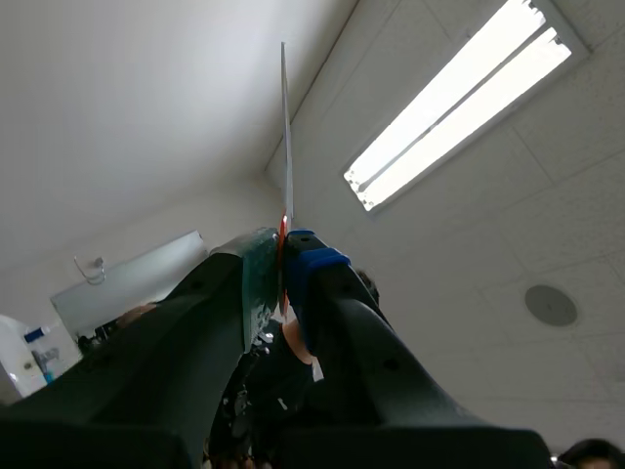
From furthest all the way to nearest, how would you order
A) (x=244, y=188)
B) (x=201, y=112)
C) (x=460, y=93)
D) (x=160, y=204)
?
(x=244, y=188) > (x=160, y=204) > (x=201, y=112) > (x=460, y=93)

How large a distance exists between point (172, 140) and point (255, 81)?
45.5cm

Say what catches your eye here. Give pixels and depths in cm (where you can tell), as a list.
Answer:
- thin rod [285,128]
- twin-tube fluorescent light [459,103]: 140.3 cm
- white ceiling [566,195]: 126.5 cm
- round fitting [552,306]: 147.6 cm

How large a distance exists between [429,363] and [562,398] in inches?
28.48

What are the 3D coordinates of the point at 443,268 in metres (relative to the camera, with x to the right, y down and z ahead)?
(0.598, 0.172, 1.820)

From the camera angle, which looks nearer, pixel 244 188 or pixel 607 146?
pixel 607 146

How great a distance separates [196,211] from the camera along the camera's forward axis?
2.457m

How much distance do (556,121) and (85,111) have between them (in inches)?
60.50

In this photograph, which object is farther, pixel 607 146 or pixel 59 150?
pixel 59 150

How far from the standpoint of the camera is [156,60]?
123.3 centimetres

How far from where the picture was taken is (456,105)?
4.647ft

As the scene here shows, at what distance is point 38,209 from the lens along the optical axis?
162.7cm

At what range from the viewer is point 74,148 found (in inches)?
55.28

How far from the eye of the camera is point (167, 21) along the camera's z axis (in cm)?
112.0

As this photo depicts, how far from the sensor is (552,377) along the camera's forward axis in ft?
5.284

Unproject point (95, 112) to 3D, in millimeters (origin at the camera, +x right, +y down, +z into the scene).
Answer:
(-767, -410, 1297)

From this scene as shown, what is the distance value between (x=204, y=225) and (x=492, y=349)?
1.797 metres

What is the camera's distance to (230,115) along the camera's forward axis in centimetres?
178.4
